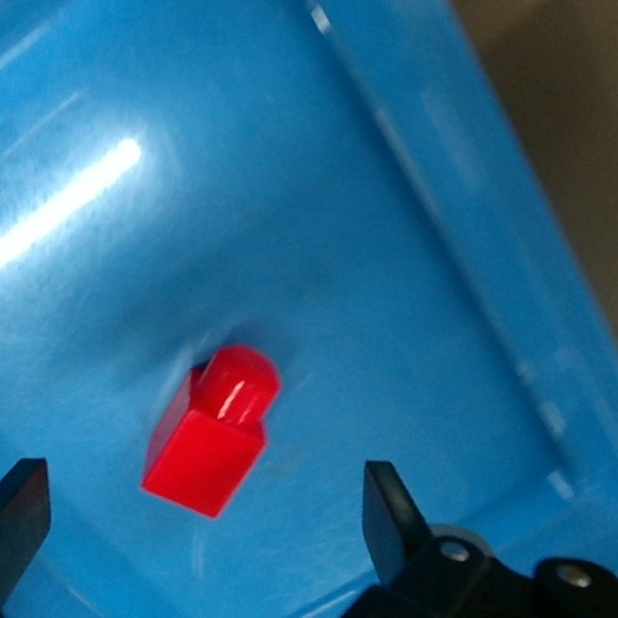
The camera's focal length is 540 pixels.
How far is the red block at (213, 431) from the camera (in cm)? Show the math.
Physical span ≈ 6.0 cm
Endpoints: (177, 504), (255, 350)
Apparent span = sqrt((255 - 177)^2 + (504 - 350)^2) = 173 px
Depth = focal length * physical span / apparent span = 540 * 6.0 / 173 = 18.7 cm
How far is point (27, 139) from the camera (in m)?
0.179
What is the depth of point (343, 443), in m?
0.223
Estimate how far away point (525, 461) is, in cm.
23.1
